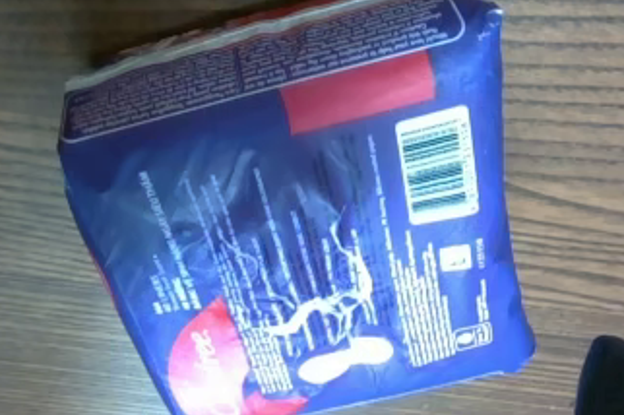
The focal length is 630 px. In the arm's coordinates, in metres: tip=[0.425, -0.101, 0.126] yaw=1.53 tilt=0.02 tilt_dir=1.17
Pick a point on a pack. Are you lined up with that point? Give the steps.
Pack: at (280, 146)
Going straight down, the gripper lands at: (227, 151)
Offset right in the picture ≈ 0.014 m
Offset up in the picture ≈ 0.002 m
Picture right, in the arm's axes = (cos(yaw), sin(yaw)) = (cos(1.53), sin(1.53)) = (0.041, 0.999)
Picture up, in the arm's axes = (-sin(yaw), cos(yaw)) = (-0.999, 0.041)
Move = offset right * picture right + offset up * picture up = 0.014 * (0.041, 0.999) + 0.002 * (-0.999, 0.041) = (-0.001, 0.014) m
Goal = tip + move = (0.425, -0.101) + (-0.001, 0.014) = (0.424, -0.087) m
Length of the move = sqrt((-0.001)^2 + 0.014^2) = 0.014 m
Lined up (within 0.02 m)? 0.014 < 0.02, so yes
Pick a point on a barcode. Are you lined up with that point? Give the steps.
Barcode: at (435, 134)
Going straight down, the gripper lands at: (227, 151)
Offset right in the picture ≈ 0.053 m
Offset up in the picture ≈ 0.005 m
Picture right, in the arm's axes = (cos(yaw), sin(yaw)) = (cos(1.53), sin(1.53)) = (0.041, 0.999)
Picture up, in the arm's axes = (-sin(yaw), cos(yaw)) = (-0.999, 0.041)
Move = offset right * picture right + offset up * picture up = 0.053 * (0.041, 0.999) + 0.005 * (-0.999, 0.041) = (-0.003, 0.053) m
Goal = tip + move = (0.425, -0.101) + (-0.003, 0.053) = (0.422, -0.048) m
Length of the move = sqrt((-0.003)^2 + 0.053^2) = 0.053 m
Lined up (within 0.02 m)? 0.053 >= 0.02, so no
